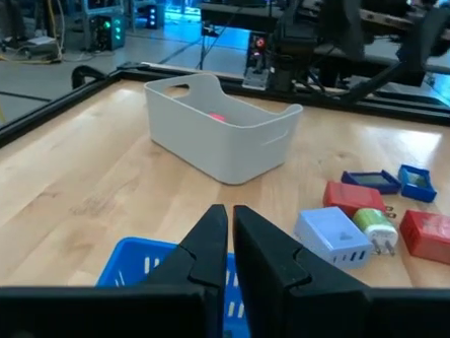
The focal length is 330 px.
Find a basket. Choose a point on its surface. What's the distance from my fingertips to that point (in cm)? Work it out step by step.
Where the fingertips would meet: at (228, 216), depth ≈ 11.0 cm
Basket: at (234, 148), depth ≈ 38.3 cm
Forward = object depth − fingertip depth = 38.3 − 11.0 = 27.3 cm
Right of the fingertips ≈ 3.2 cm
Down from the fingertips ≈ -3.1 cm
Distance = √(forward² + right² + down²) = √(27.3² + 3.2² + (-3.1)²) = 27.7 cm
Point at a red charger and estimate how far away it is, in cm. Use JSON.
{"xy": [442, 238], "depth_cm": 31.1}
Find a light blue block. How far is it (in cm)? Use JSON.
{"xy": [329, 234], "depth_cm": 30.5}
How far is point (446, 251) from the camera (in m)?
0.313
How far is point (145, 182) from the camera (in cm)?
40.9
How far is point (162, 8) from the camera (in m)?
5.332
